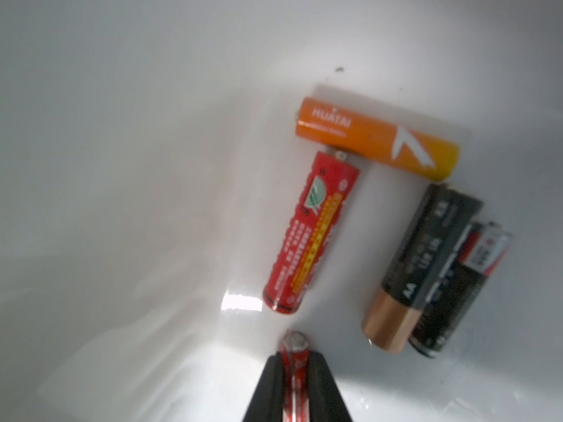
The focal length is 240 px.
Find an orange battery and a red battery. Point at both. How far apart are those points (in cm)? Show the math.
Orange battery: at (398, 147), depth ≈ 6.8 cm
Red battery: at (333, 175), depth ≈ 6.9 cm
Difference across the image ≈ 1.9 cm
Depth difference = 6.9 - 6.8 = 0.1 cm
Straight-line distance = √(difference across the image² + depth difference²) = √(1.9² + 0.1²) = 1.9 cm
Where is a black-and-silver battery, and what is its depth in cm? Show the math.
Location: (483, 250)
Edge pixels: (423, 354), (497, 224)
Size in pixels = √((497 - 423)² + (354 - 224)²) = 150 px
Actual size ≈ 4.4 cm
Distance from the camera = focal length × actual size / size in pixels = 240 × 4.4 / 150 = 7.0 cm
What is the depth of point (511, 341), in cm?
8.1
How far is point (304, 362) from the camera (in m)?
0.087
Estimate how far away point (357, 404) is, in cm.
9.6
